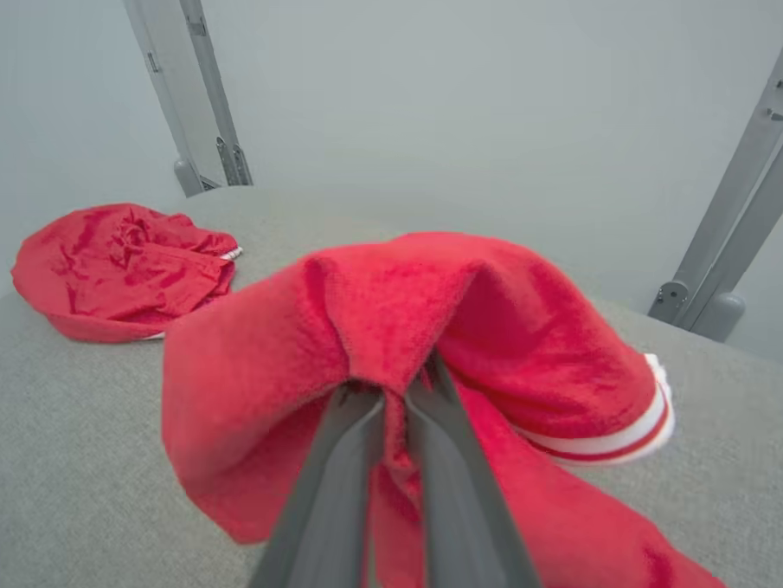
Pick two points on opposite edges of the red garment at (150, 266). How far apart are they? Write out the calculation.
True span ≈ 20.0 cm
Opposite edges: (17, 289), (229, 254)
Span in the image = √((229 - 17)² + (289 - 254)²) = 215 px
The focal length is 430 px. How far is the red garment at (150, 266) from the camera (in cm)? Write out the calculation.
Depth = focal length · true span / span in the image = 430 · 20.0 / 215 = 40.0 cm
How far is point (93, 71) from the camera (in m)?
0.764
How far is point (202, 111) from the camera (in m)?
0.998
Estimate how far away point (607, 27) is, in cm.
48.0
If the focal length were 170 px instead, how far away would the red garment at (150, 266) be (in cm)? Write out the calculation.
Depth = focal length · true span / span in the image = 170 · 20.0 / 215 = 15.8 cm
